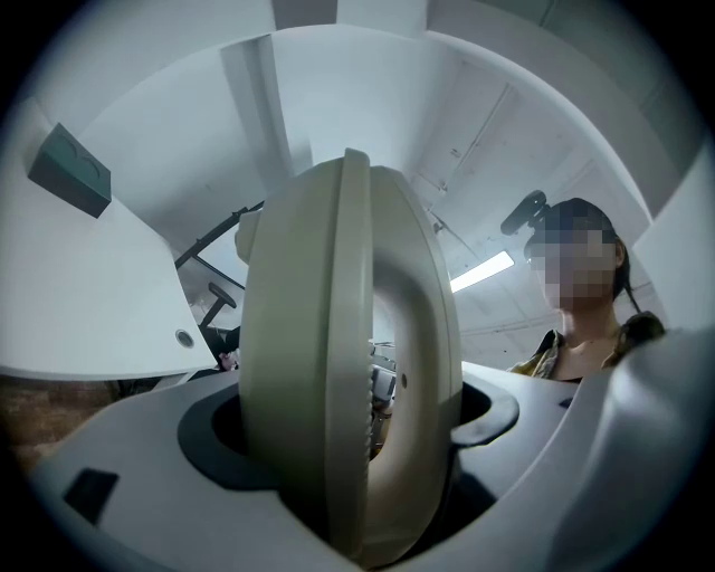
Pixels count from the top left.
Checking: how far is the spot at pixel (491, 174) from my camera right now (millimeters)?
Somewhere near 1277 millimeters.
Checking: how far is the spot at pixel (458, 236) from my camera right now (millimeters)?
Somewhere near 2088 millimeters.
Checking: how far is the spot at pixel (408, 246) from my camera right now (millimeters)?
Somewhere near 74 millimeters.
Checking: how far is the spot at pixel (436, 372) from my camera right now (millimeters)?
Somewhere near 64 millimeters.
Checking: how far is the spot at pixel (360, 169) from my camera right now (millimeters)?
Somewhere near 76 millimeters.
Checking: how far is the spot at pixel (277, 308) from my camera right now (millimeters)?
Somewhere near 63 millimeters.
